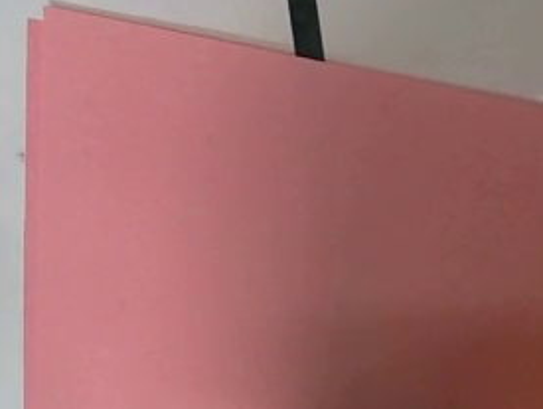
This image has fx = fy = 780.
Input: Measure the straight-line distance from the spot at (66, 192) to the spot at (170, 253). (Unit: centimetres) Tell me briefly.
Output: Somewhere around 2.1cm.
Input: Depth check: is the spot at (279, 147) in front of the spot at (66, 192) from the camera's point of view?
Output: Yes
Input: Give the depth of the spot at (196, 8) relative to the camera. (Unit: centimetres) Tell me briefly.
Output: 9.9cm.
Input: Range to the spot at (2, 42) (centimetres)? Tell me briefly.
Output: About 12.2cm from the camera.
Input: Estimate how far from the lens the spot at (129, 214) is. (Unit: centimetres) Tell me briefly.
Output: The camera is 11.3cm from the spot at (129, 214).
